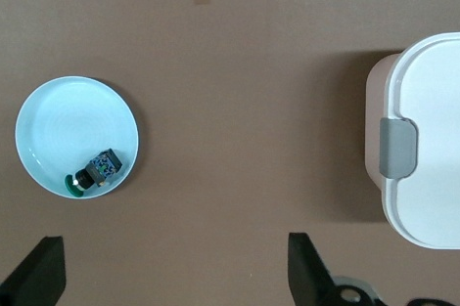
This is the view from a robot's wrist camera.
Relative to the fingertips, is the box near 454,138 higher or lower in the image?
Higher
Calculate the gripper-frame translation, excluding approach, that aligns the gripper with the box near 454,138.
Right by 27.3 cm, up by 0.0 cm
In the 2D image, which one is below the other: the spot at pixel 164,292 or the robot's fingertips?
The spot at pixel 164,292
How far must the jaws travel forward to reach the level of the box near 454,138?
Around 23.0 cm
